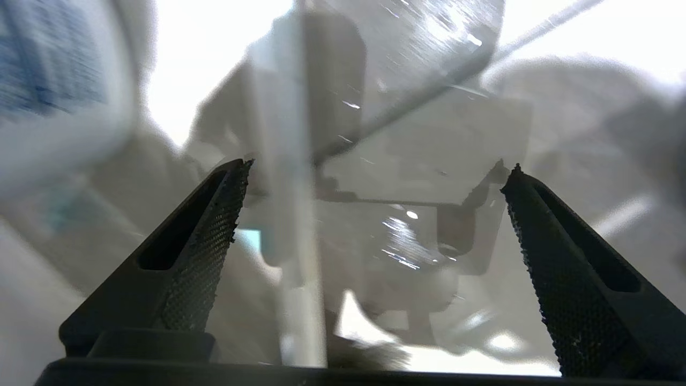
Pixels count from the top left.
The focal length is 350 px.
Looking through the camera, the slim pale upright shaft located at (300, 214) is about 13.5 centimeters away.
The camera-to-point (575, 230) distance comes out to 9.1 centimeters.
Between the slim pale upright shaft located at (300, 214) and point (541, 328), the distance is 11.4 centimeters.
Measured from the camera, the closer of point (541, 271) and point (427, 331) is point (541, 271).
